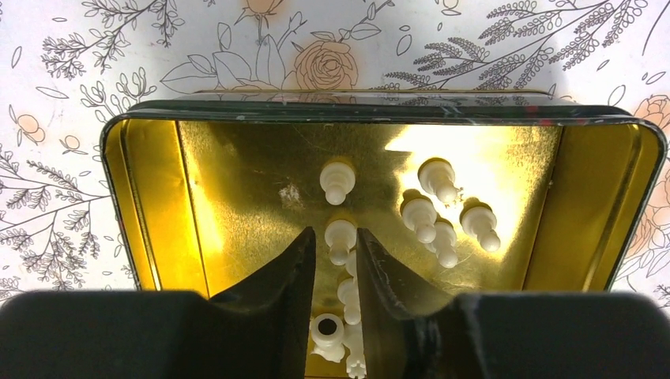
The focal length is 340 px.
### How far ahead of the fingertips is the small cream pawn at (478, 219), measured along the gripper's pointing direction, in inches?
0.4 in

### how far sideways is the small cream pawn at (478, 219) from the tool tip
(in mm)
right 65 mm

